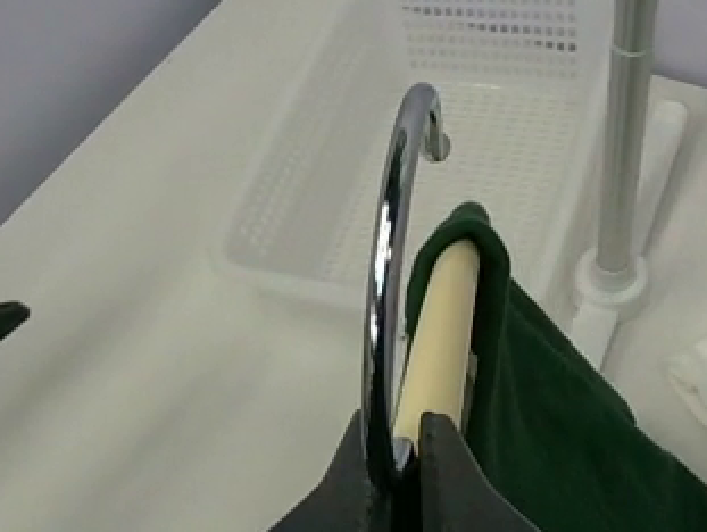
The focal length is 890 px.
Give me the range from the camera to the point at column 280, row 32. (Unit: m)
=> ~0.982 m
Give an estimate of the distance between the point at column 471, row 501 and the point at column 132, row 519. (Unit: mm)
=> ~634 mm
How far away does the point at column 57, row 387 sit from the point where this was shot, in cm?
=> ~77.8 cm
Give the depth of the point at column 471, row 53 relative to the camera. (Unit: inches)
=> ~32.9 in
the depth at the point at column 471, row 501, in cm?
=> ~9.8 cm
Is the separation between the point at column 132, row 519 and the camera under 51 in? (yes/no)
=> yes
